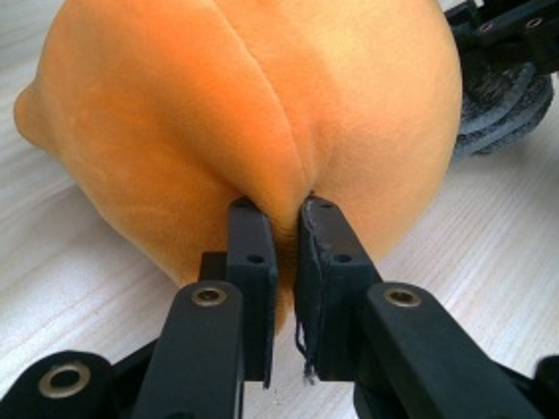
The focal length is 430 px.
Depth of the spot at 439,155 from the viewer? Roughly 5.1in from the viewpoint.
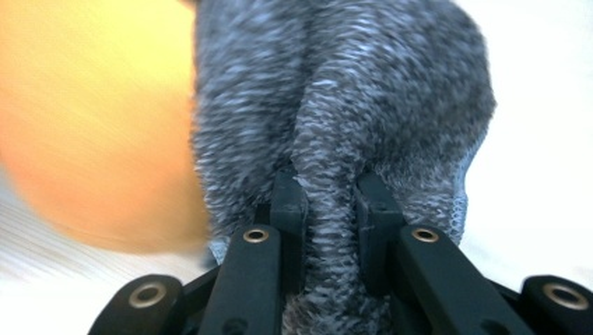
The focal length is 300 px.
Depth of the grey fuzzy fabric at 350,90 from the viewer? Roughly 3.4in from the viewpoint.
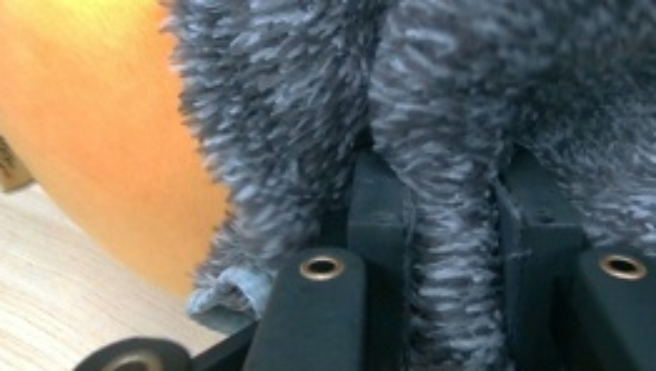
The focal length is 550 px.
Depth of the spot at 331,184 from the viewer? Roughly 3.5in from the viewpoint.
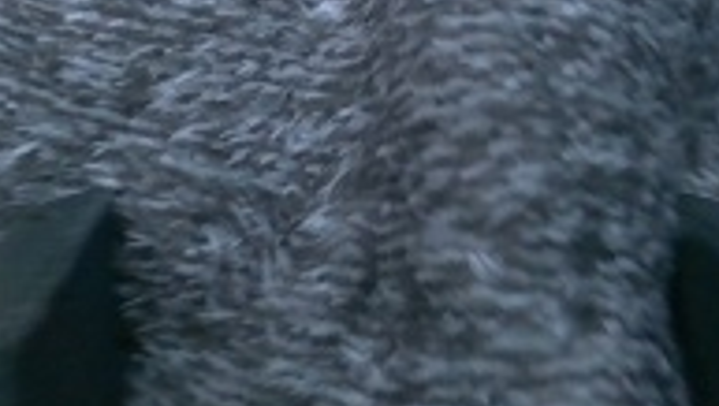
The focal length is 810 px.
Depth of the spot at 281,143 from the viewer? Roughly 3.8in from the viewpoint.
